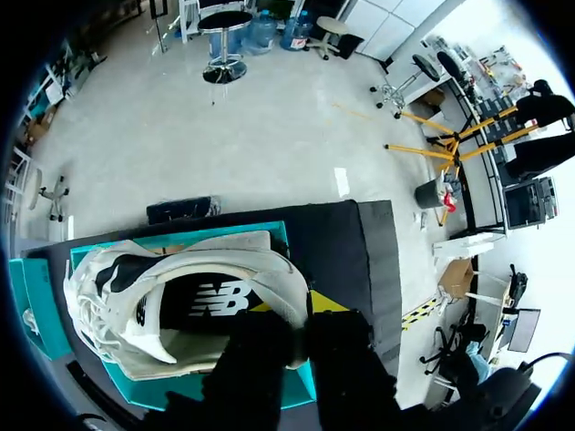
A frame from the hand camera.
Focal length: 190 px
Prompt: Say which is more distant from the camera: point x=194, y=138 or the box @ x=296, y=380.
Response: point x=194, y=138

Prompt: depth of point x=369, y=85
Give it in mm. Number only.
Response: 1579

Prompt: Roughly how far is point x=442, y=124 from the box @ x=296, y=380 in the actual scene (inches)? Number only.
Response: 94.0

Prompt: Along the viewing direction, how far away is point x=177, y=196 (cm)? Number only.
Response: 105.1

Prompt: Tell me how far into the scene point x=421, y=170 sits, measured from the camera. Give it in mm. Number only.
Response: 1522

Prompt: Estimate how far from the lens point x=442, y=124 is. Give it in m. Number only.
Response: 1.388

